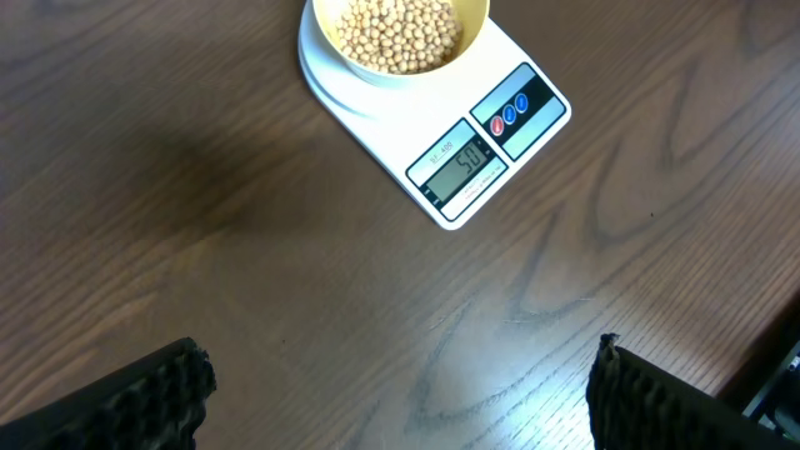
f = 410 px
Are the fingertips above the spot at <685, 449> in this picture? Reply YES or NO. YES
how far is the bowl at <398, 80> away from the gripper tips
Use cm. 22.5
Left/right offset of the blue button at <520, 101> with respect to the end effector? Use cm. 9.7 to the right
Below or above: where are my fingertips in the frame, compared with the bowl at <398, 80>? below
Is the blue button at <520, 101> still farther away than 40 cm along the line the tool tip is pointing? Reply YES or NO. NO
